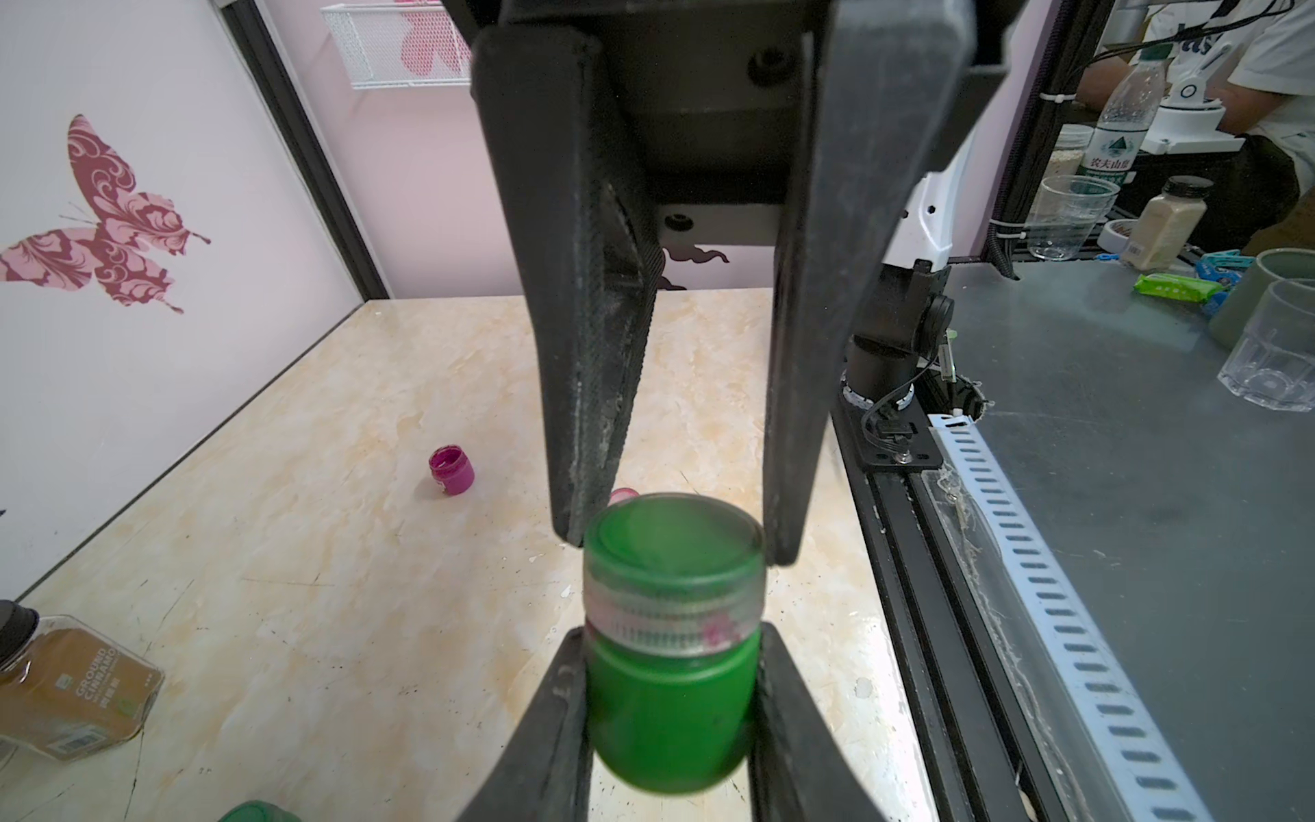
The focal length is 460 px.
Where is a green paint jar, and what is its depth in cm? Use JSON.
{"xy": [673, 549], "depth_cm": 7.6}
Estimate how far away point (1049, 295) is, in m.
0.623
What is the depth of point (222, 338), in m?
0.585
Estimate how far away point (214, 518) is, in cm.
43.9
